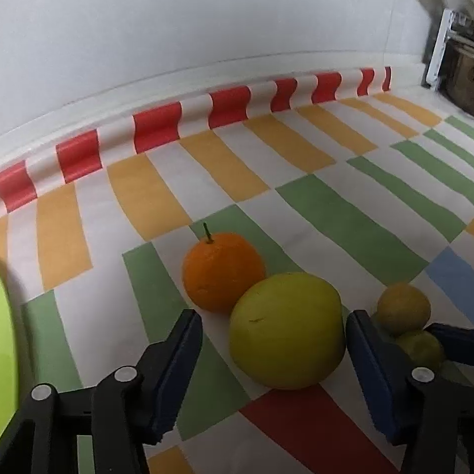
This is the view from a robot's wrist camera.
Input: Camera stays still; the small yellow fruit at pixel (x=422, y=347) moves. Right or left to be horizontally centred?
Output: left
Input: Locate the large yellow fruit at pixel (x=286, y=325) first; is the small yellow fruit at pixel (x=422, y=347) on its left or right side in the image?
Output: right
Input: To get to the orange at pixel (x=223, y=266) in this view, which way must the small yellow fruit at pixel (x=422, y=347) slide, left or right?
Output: left
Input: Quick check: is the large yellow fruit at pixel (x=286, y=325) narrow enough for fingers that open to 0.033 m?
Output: no
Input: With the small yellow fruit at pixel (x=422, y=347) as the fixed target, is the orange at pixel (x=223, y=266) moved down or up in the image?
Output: down
